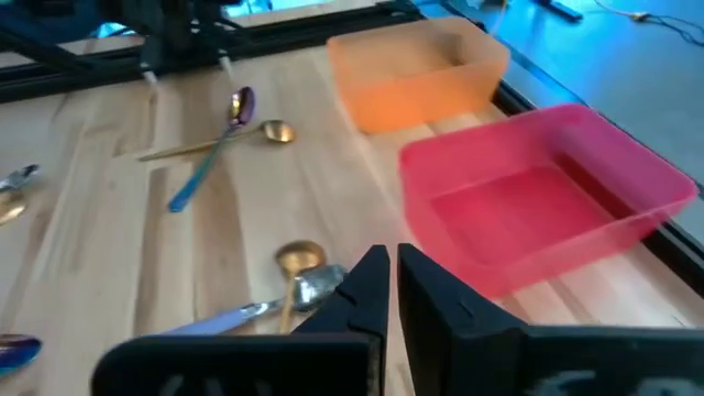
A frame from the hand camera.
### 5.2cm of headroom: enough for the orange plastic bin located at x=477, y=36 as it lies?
nope

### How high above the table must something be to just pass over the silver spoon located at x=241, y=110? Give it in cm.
3.2

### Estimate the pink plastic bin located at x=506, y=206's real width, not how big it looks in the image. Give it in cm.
13.3

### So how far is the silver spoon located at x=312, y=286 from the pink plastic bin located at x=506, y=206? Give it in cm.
19.1

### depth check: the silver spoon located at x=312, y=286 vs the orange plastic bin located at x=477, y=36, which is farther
orange plastic bin

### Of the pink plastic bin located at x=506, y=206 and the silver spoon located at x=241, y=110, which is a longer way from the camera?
silver spoon

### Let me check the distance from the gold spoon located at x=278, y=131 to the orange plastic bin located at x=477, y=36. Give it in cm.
27.1

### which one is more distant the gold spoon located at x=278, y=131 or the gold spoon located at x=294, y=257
gold spoon located at x=278, y=131

